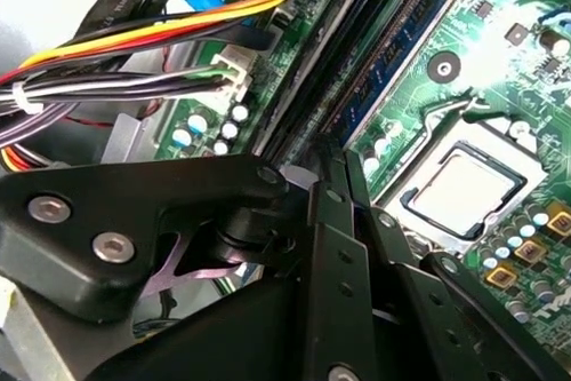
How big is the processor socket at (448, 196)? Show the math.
True size ≈ 5.4 cm
Endpoints: (416, 231), (506, 135)
Apparent size = √((506 − 416)² + (231 − 135)²) = 132 px
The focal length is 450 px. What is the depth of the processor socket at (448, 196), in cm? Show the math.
Distance from the camera = focal length × true size / apparent size = 450 × 5.4 / 132 = 18.4 cm
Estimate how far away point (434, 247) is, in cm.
20.4
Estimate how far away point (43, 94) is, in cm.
12.4
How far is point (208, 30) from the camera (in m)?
0.123
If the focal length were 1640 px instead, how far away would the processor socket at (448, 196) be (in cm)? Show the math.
Distance from the camera = focal length × true size / apparent size = 1640 × 5.4 / 132 = 67.1 cm
